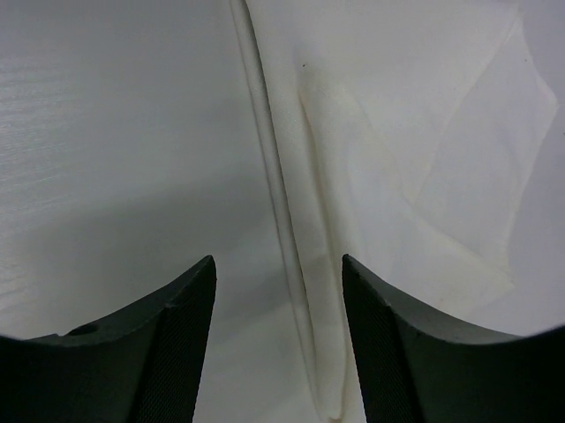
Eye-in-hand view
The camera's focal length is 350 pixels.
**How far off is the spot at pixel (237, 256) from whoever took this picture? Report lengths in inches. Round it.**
6

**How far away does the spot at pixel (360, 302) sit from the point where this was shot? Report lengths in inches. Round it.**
4

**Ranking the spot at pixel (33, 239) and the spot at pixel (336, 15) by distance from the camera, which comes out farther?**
spot at pixel (336, 15)

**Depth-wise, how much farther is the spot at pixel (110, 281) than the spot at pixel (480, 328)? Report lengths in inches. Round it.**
2

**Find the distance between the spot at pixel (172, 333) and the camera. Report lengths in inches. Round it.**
4

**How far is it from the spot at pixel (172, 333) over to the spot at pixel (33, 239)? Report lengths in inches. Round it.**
3

